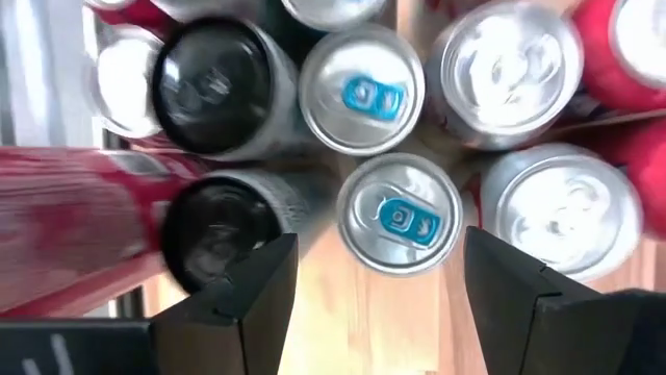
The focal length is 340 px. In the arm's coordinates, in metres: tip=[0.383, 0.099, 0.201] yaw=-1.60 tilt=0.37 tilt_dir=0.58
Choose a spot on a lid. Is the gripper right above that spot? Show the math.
Lid: pixel (399, 199)
Spot straight below the gripper: (375, 233)
Offset right in the picture ≈ 0.010 m
Offset up in the picture ≈ 0.013 m
Picture right, in the arm's axes = (cos(yaw), sin(yaw)) = (cos(-1.60), sin(-1.60)) = (-0.029, -1.000)
Picture up, in the arm's axes = (-sin(yaw), cos(yaw)) = (1.000, -0.029)
Move = offset right * picture right + offset up * picture up = 0.010 * (-0.029, -1.000) + 0.013 * (1.000, -0.029) = (0.013, -0.010) m
New position = tip + move = (0.383, 0.099) + (0.013, -0.010) = (0.396, 0.089) m
Distance to move = sqrt(0.013^2 + (-0.010)^2) = 0.016 m
Lined up (within 0.02 m)? 0.016 < 0.02, so yes
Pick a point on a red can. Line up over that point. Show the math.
Red can: pixel (86, 197)
Spot straight below the gripper: (375, 233)
Offset right in the picture ≈ -0.084 m
Offset up in the picture ≈ 0.018 m
Picture right, in the arm's axes = (cos(yaw), sin(yaw)) = (cos(-1.60), sin(-1.60)) = (-0.029, -1.000)
Picture up, in the arm's axes = (-sin(yaw), cos(yaw)) = (1.000, -0.029)
Move = offset right * picture right + offset up * picture up = -0.084 * (-0.029, -1.000) + 0.018 * (1.000, -0.029) = (0.020, 0.083) m
New position = tip + move = (0.383, 0.099) + (0.020, 0.083) = (0.403, 0.182) m
Distance to move = sqrt(0.020^2 + 0.083^2) = 0.085 m
Already lined up (within 0.02 m)? 0.085 >= 0.02, so no
